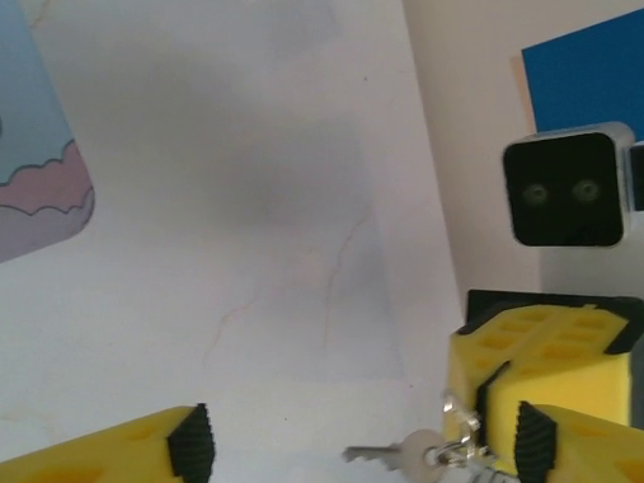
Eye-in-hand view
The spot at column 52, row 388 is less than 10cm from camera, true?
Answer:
Nope
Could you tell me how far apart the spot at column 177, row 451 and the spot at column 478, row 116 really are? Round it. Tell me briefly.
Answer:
Close to 65cm.
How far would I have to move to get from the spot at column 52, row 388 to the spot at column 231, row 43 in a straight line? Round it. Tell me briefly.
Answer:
About 24cm apart.
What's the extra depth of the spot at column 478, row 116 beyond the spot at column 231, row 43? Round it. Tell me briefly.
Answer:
Depth difference is 31cm.
